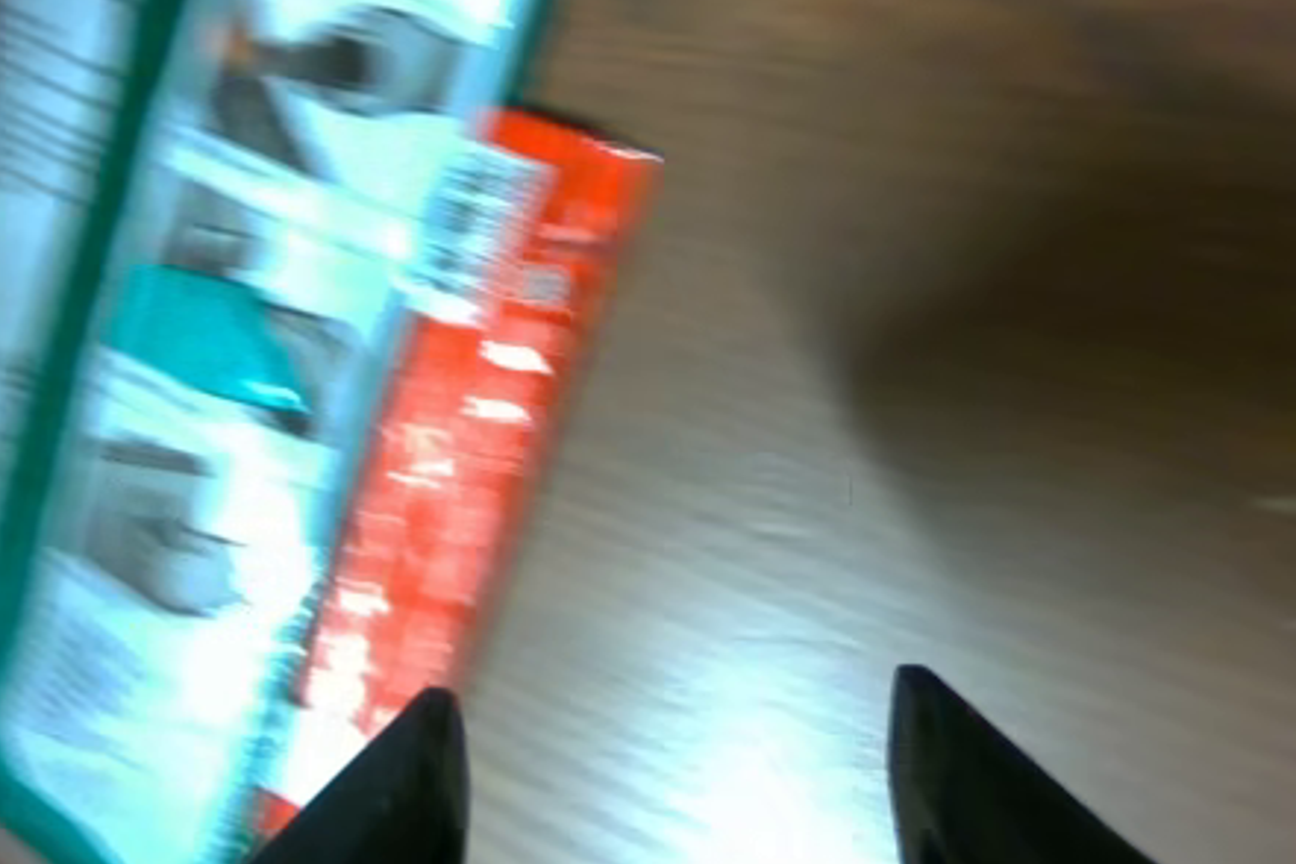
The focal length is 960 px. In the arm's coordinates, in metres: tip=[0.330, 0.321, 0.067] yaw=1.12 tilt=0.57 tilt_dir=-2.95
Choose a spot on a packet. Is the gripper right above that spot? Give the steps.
Packet: at (248, 48)
Spot straight below the gripper: (812, 623)
Gap right in the picture ≈ -0.102 m
Gap up in the picture ≈ 0.105 m
Picture right, in the arm's axes = (cos(yaw), sin(yaw)) = (cos(1.12), sin(1.12)) = (0.436, 0.900)
Picture up, in the arm's axes = (-sin(yaw), cos(yaw)) = (-0.900, 0.436)
Move = gap right · picture right + gap up · picture up = -0.102 · (0.436, 0.900) + 0.105 · (-0.900, 0.436) = (-0.139, -0.046) m
New position = tip + move = (0.330, 0.321) + (-0.139, -0.046) = (0.191, 0.275) m
Length of the move = √((-0.139)² + (-0.046)²) = 0.146 m
Lined up (within 0.02 m)? 0.146 ≥ 0.02, so no
